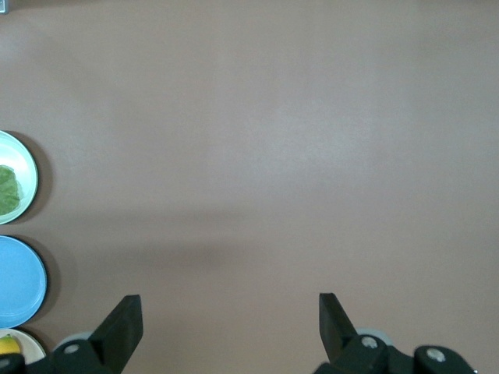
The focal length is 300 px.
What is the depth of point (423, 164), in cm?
61.0
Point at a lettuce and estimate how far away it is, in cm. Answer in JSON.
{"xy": [8, 192], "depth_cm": 61.5}
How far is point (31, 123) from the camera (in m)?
0.621
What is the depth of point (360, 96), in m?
0.603
